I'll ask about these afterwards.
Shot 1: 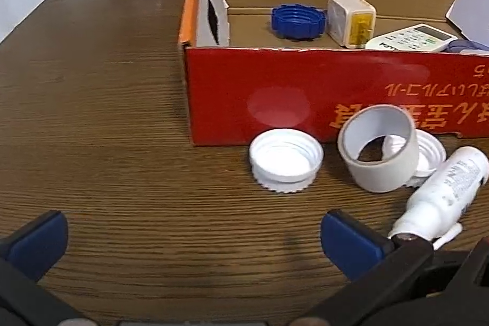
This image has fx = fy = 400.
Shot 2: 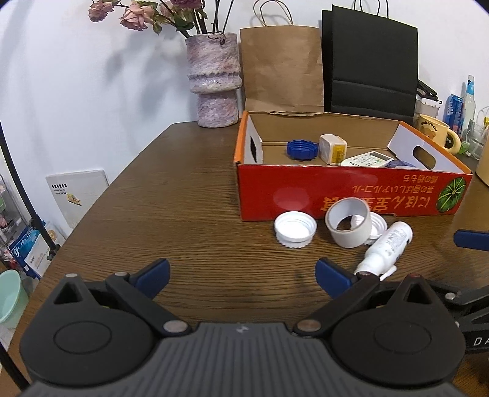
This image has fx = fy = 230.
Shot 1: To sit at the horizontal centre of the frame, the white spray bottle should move left.
